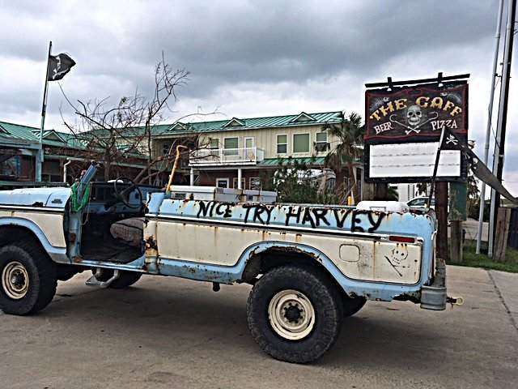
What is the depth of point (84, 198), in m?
5.504
